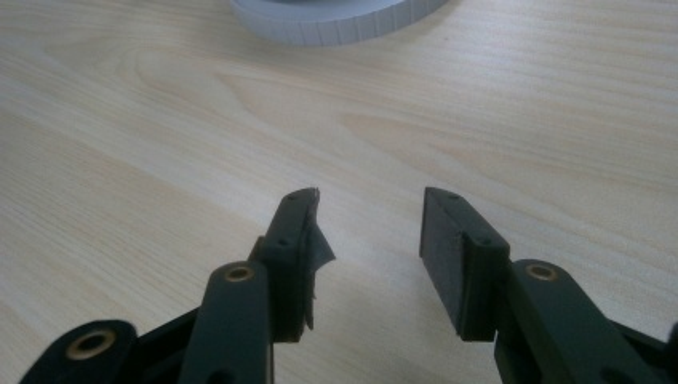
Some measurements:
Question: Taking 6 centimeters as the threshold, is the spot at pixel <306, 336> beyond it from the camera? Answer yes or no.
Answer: yes

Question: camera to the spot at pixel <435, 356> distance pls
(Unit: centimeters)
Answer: 11 centimeters

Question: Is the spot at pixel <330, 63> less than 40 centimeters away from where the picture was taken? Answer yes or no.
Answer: yes

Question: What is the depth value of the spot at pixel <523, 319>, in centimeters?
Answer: 6 centimeters

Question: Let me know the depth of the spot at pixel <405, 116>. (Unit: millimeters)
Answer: 162 millimeters

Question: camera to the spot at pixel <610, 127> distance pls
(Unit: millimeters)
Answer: 140 millimeters

